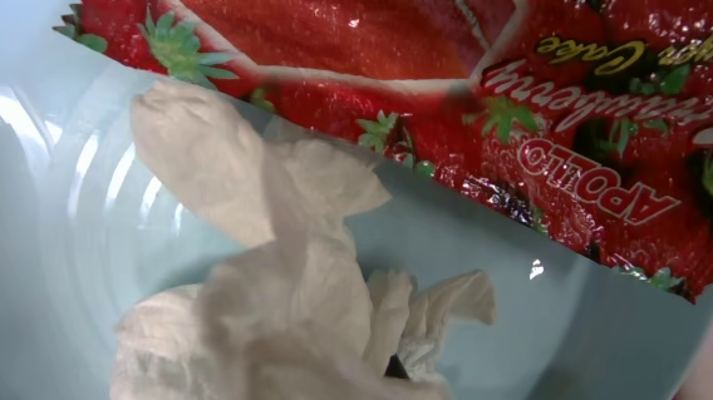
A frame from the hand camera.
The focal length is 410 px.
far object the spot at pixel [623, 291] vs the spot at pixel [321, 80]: the spot at pixel [623, 291]
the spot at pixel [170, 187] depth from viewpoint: 3 in
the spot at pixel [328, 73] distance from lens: 3 in
